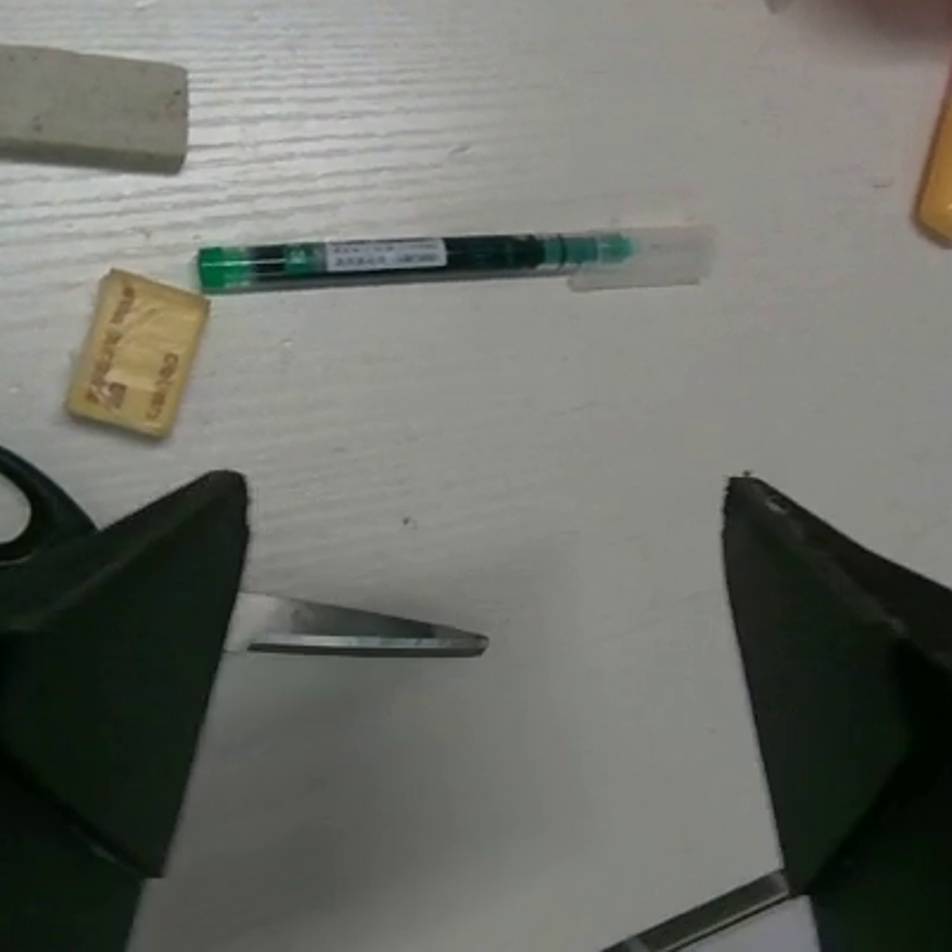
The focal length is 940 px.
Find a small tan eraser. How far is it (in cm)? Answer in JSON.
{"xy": [143, 335], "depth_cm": 20.2}
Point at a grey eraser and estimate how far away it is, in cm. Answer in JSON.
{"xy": [34, 103], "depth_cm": 19.6}
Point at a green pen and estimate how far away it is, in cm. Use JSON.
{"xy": [618, 257], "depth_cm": 25.6}
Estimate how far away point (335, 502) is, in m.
0.232
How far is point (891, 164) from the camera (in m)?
0.305
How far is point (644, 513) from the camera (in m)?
0.268
